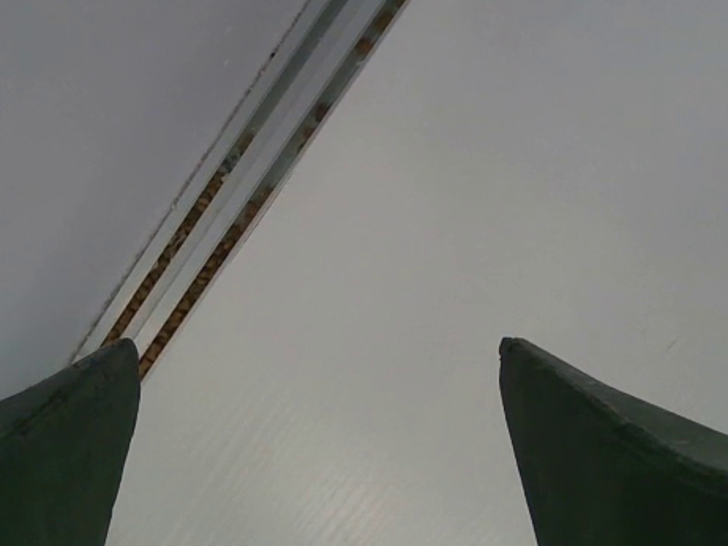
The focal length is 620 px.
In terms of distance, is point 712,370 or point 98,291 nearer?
point 712,370

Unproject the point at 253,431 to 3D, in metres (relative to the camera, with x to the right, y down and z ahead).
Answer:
(-0.055, 0.079, 0.303)

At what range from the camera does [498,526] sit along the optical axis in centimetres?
27.6

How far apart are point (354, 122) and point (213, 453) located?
7.07 inches

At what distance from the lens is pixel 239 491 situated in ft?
1.00

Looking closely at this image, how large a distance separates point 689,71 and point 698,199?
2.09 inches

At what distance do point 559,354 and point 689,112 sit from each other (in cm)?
11.3

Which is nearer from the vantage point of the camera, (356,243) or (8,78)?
(8,78)

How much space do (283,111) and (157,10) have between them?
0.296 ft

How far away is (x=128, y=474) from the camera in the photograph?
0.32 meters

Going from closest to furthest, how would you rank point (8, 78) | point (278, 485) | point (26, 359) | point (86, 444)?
point (86, 444) < point (8, 78) < point (278, 485) < point (26, 359)

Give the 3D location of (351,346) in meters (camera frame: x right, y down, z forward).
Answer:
(-0.006, 0.035, 0.292)

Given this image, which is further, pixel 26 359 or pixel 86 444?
pixel 26 359

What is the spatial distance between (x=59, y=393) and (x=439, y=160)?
0.698 ft

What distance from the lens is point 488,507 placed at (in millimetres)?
277

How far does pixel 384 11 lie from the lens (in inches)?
12.23

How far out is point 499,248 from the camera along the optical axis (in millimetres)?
277

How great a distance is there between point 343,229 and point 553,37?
0.412ft

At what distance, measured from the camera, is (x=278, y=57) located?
13.79 inches

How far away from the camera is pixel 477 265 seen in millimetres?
280

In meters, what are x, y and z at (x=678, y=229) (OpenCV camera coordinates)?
(0.130, -0.018, 0.261)

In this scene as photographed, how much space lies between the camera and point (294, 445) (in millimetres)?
298

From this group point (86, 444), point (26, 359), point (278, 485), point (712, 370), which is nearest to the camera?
point (86, 444)
